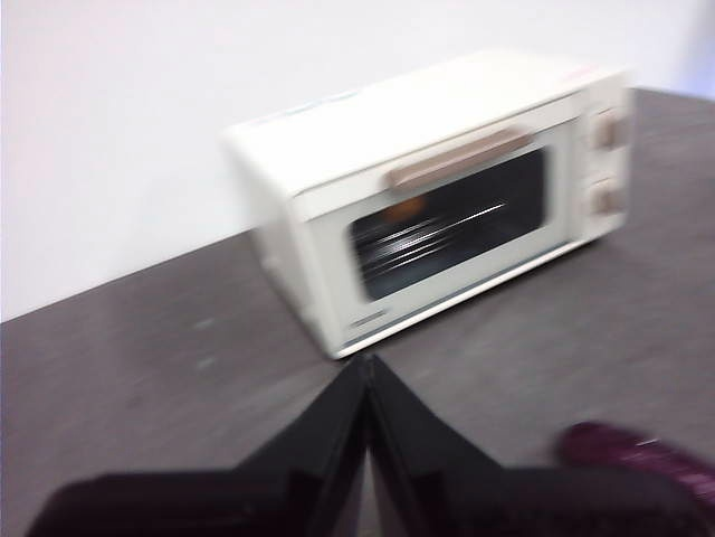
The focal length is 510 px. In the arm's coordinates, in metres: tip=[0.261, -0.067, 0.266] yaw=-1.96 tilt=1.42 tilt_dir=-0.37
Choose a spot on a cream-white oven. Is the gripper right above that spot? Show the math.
Cream-white oven: pixel (447, 190)
Where the gripper would land: below the picture
Gap right in the picture ≈ 0.058 m
Gap up in the picture ≈ 0.333 m
Picture right, in the arm's axes = (cos(yaw), sin(yaw)) = (cos(-1.96), sin(-1.96)) = (-0.379, -0.925)
Picture up, in the arm's axes = (-sin(yaw), cos(yaw)) = (0.925, -0.379)
Move = gap right * picture right + gap up * picture up = 0.058 * (-0.379, -0.925) + 0.333 * (0.925, -0.379) = (0.286, -0.180) m
Goal = tip + move = (0.261, -0.067) + (0.286, -0.180) = (0.547, -0.247) m
Length of the move = sqrt(0.286^2 + (-0.180)^2) = 0.338 m
Lined up (within 0.02 m)? 0.338 >= 0.02, so no
